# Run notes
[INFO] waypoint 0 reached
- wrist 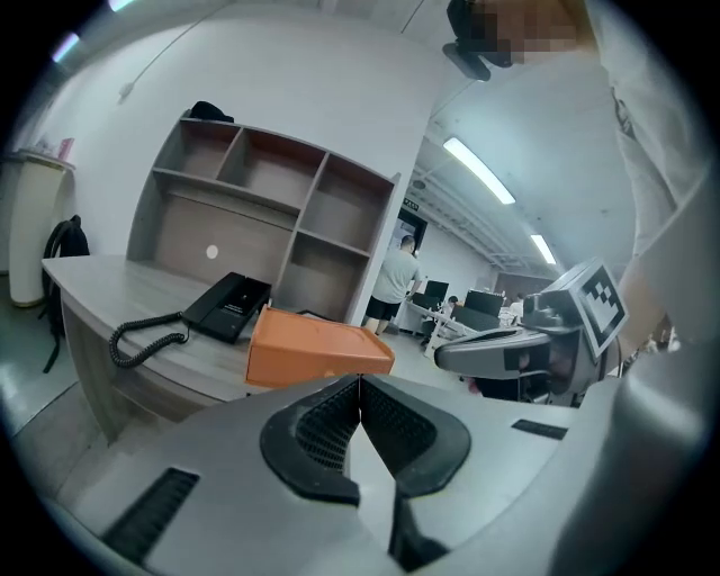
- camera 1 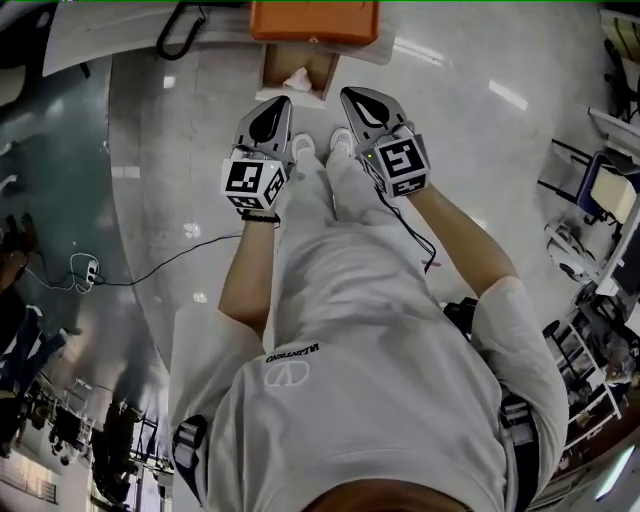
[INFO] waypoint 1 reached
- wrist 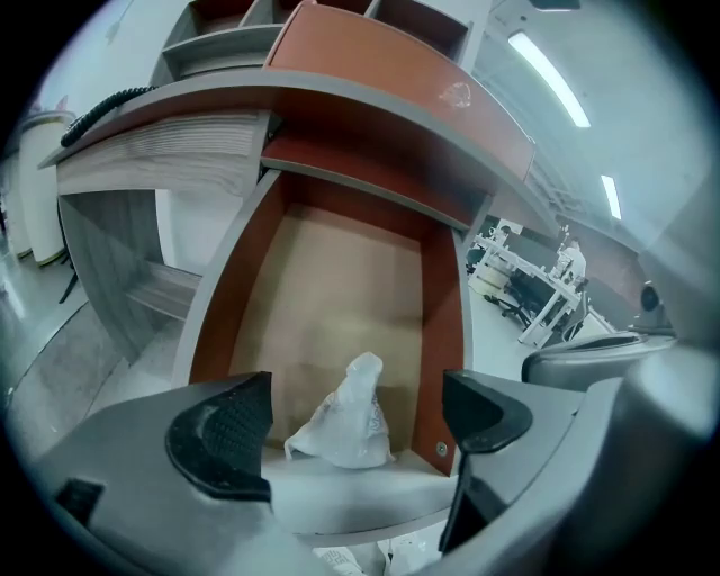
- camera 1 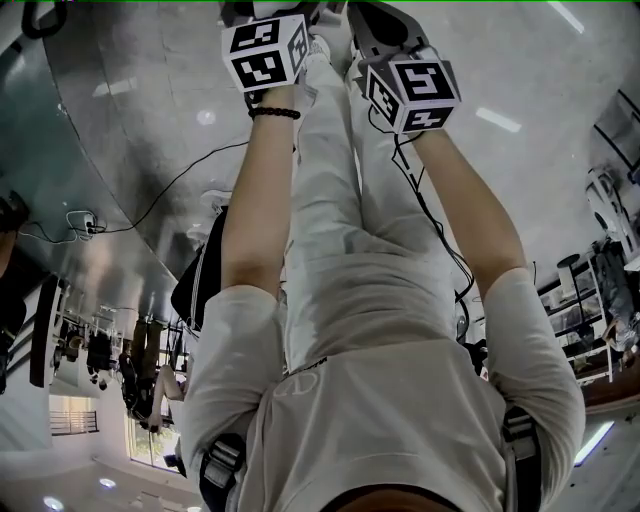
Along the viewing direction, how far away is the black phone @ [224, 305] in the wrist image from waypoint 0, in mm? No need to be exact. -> 301 mm
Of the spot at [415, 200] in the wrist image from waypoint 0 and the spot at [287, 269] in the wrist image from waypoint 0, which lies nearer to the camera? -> the spot at [287, 269] in the wrist image from waypoint 0
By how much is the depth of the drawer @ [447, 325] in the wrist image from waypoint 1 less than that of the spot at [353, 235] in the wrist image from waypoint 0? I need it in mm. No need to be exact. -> 505 mm
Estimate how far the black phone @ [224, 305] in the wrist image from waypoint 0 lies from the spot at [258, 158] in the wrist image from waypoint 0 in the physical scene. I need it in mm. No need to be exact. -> 561 mm
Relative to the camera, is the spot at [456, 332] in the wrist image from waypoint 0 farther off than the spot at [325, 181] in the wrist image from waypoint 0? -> yes
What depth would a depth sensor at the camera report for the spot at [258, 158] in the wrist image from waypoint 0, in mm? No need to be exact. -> 487 mm
